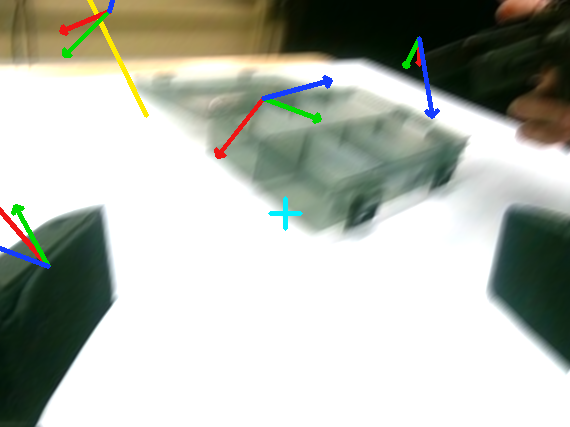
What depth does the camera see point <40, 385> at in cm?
It's about 6.4 cm away.
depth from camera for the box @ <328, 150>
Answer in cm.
Approximately 28.5 cm.
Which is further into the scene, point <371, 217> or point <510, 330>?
Probably point <371, 217>.
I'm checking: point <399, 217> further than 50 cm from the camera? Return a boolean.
false
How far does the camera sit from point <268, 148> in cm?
Looks like 26.1 cm.
